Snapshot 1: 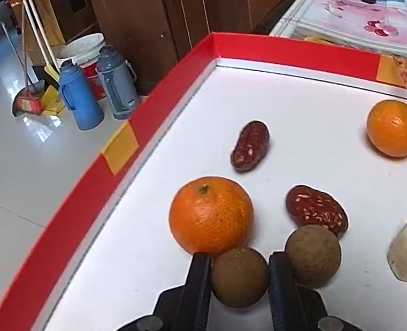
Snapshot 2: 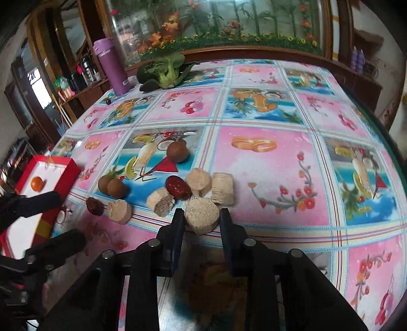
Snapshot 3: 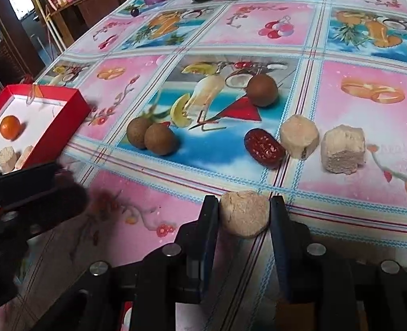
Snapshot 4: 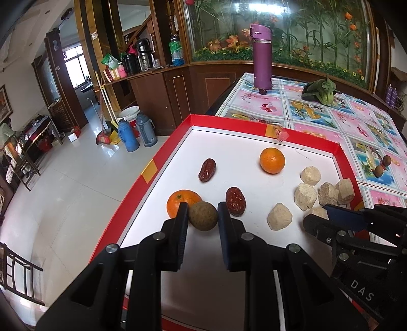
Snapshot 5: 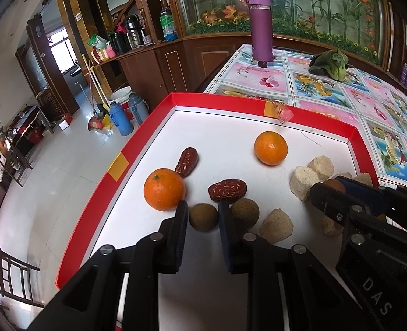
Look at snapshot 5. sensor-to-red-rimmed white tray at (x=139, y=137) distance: 0.17 meters.
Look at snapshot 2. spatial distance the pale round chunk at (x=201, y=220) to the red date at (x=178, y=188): 0.04 meters.
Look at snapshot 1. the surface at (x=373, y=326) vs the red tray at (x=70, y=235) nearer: The surface at (x=373, y=326).
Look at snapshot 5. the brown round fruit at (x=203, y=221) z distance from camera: 0.11 meters.
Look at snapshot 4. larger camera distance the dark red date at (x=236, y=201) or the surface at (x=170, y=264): The dark red date at (x=236, y=201).
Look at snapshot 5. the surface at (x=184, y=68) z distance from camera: 1.26 meters.
